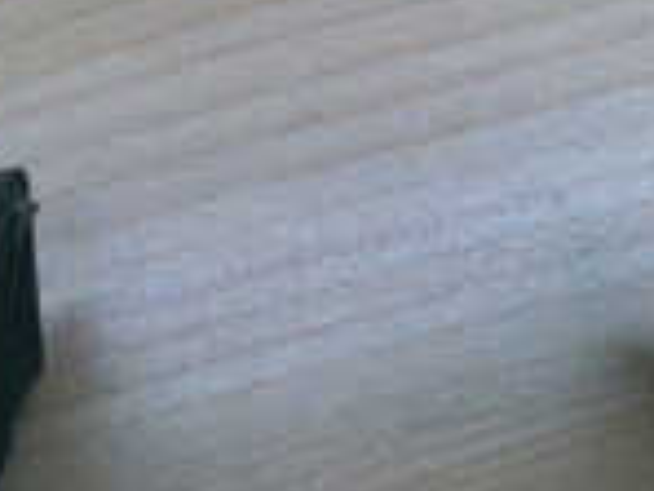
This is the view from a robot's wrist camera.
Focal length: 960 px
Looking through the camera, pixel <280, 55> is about 12.8cm away.
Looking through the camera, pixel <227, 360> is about 11.3cm away.
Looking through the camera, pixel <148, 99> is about 12.4cm away.
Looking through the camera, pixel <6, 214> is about 8.3cm away.
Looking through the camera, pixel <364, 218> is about 12.0cm away.
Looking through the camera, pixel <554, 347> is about 11.6cm away.
